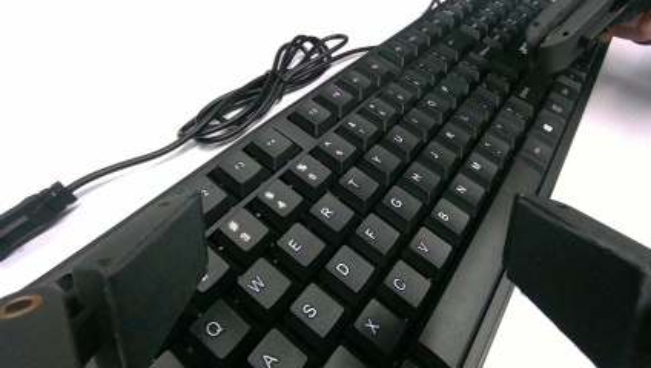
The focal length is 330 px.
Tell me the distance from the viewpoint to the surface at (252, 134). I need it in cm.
15.3 cm
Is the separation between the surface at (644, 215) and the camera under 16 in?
yes
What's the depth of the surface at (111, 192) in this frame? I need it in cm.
14.6 cm
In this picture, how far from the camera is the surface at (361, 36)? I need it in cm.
25.5 cm
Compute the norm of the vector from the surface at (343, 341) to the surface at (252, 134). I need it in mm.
95 mm
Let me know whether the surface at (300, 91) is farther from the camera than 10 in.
no
